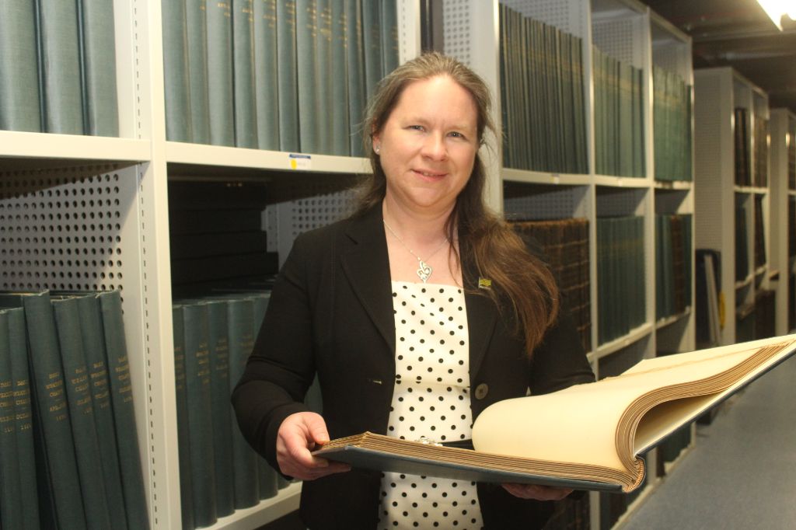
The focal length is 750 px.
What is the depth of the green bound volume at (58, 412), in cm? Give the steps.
Opposite edges: (34, 294), (71, 529)
Physical size: about 32.2 cm
Size in the image = sqrt((71 - 34)^2 + (529 - 294)^2) = 238 px
Depth = focal length * physical size / size in the image = 750 * 32.2 / 238 = 101.5 cm
